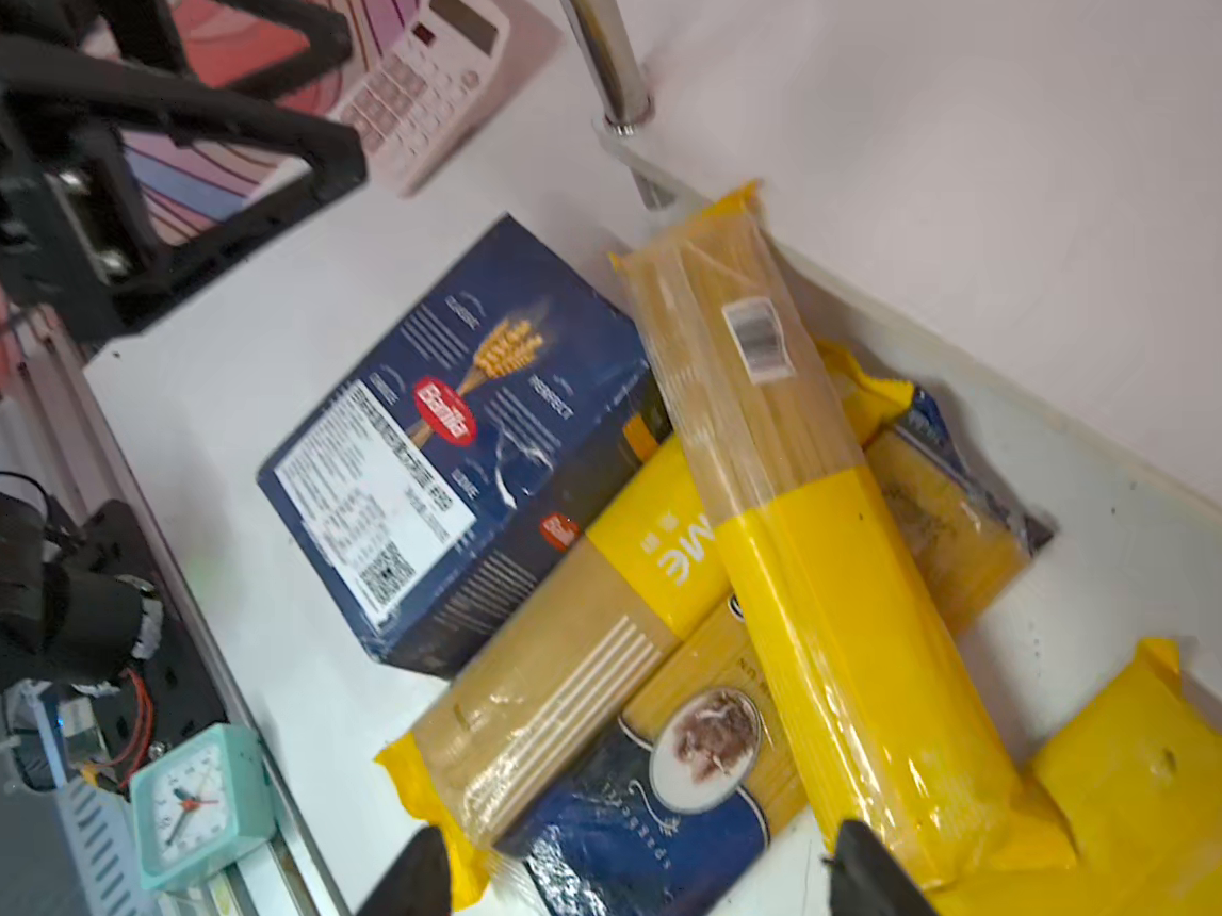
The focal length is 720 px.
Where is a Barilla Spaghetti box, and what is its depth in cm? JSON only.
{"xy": [493, 422], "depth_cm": 35.4}
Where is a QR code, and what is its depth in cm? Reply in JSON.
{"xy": [749, 315], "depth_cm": 31.9}
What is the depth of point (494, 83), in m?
0.541
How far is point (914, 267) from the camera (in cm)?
32.1
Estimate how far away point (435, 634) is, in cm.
34.2
